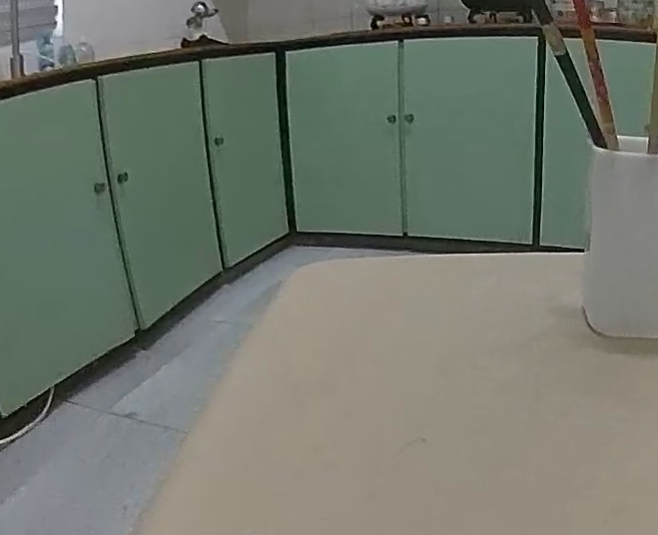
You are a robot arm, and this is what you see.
Question: I want the one farther from the camera, the spot at (583,397) or the spot at (441,517).
Answer: the spot at (583,397)

Question: Give me the range from the camera to the spot at (173,98). Measure in m.
Answer: Approximately 1.72 metres.

Question: Is the spot at (250,122) or is the spot at (103,409) the farther one from the camera?
Answer: The spot at (250,122) sits farther back.

Question: Tell me the distance from the viewpoint to the spot at (75,114). Measure in m.
Answer: I'd estimate 1.41 metres.

